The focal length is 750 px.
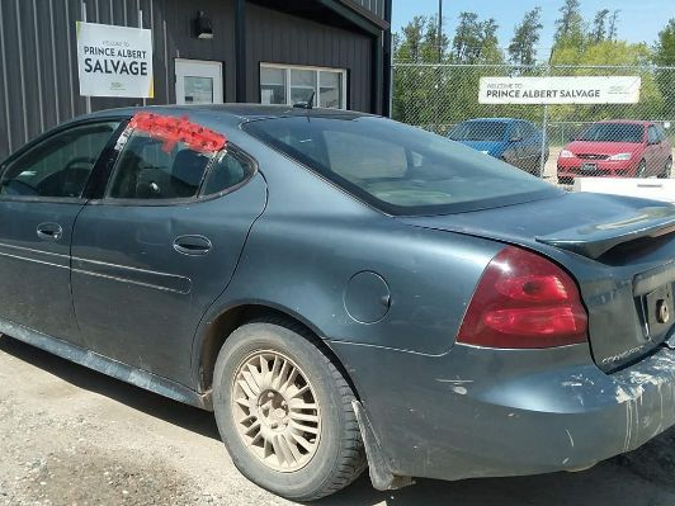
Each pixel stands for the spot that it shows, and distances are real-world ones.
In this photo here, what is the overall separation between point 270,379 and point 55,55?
7.69 meters

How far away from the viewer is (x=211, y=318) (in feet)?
9.85

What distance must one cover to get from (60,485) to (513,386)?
185 centimetres

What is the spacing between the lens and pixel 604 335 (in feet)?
8.40

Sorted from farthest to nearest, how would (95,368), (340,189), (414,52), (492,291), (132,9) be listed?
1. (414,52)
2. (132,9)
3. (95,368)
4. (340,189)
5. (492,291)

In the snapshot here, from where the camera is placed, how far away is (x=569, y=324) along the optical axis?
2437mm

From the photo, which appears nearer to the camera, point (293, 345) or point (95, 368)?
point (293, 345)

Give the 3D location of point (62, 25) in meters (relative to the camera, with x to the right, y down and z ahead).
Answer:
(-3.46, -2.86, 9.22)

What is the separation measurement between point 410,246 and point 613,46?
58.9 m

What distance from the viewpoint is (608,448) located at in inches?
97.5

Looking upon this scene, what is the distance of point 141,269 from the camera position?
324cm

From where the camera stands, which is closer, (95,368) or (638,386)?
(638,386)

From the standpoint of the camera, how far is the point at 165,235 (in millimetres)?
3169

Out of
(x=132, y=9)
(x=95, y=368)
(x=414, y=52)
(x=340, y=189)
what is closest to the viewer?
(x=340, y=189)

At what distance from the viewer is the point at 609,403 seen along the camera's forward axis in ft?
8.07

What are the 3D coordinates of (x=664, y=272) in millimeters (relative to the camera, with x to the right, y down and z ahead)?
(1204, 71, 2878)

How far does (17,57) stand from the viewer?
8.77 m

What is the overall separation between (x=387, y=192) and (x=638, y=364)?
1095mm

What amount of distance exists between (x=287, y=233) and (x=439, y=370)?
785 millimetres

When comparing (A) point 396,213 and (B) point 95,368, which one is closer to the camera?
(A) point 396,213

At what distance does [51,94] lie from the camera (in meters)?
9.18

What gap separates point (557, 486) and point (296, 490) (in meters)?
1.12

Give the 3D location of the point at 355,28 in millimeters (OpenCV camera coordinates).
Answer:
(328, -4178, 14044)
